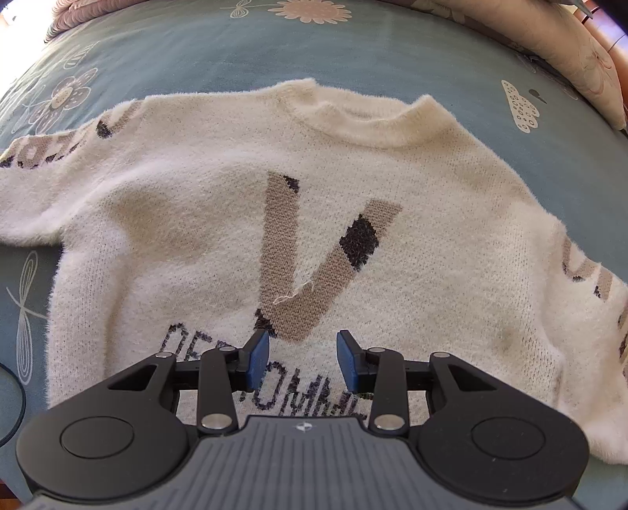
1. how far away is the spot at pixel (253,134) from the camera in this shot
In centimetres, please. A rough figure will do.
25 cm
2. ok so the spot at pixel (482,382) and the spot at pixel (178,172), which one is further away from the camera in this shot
The spot at pixel (178,172)
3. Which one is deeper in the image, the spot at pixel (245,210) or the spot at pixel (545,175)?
The spot at pixel (545,175)
